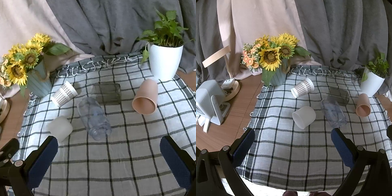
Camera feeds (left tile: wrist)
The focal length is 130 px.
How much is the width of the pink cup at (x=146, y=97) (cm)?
My estimate is 6.6 centimetres.
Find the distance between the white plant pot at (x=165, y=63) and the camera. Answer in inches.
About 15.9 inches.
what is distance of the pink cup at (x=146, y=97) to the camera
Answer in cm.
It's about 33.6 centimetres away.
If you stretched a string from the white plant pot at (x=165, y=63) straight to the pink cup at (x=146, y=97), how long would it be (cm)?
About 17.5 centimetres apart.
